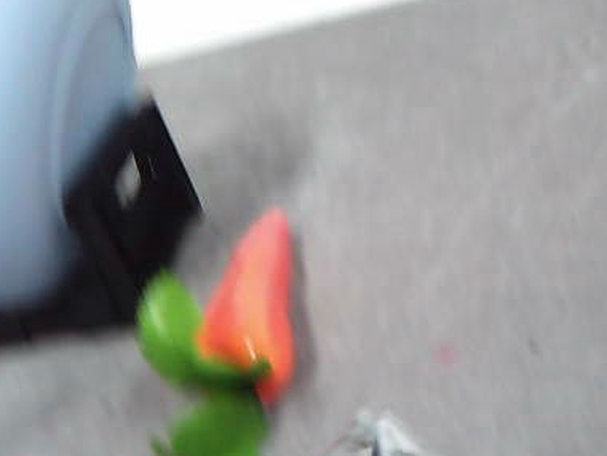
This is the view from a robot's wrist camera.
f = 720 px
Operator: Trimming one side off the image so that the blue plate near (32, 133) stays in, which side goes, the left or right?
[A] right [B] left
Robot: A
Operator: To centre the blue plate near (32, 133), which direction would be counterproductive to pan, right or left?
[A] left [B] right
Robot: B
